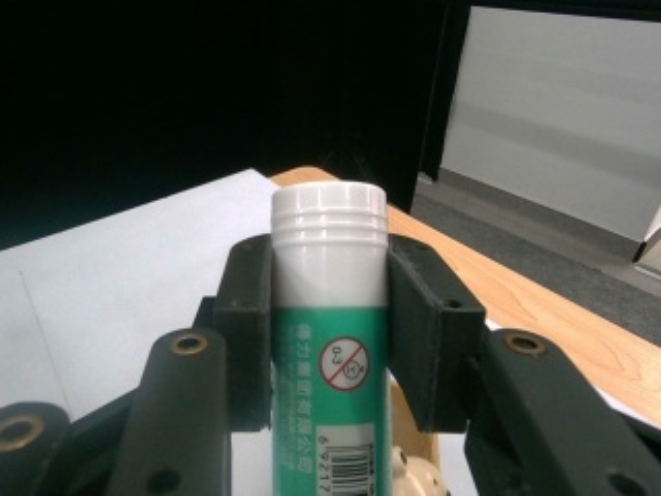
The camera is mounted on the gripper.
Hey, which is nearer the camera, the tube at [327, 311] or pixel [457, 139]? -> the tube at [327, 311]
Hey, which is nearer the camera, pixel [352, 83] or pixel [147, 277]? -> pixel [147, 277]
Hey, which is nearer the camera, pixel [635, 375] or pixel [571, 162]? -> pixel [635, 375]
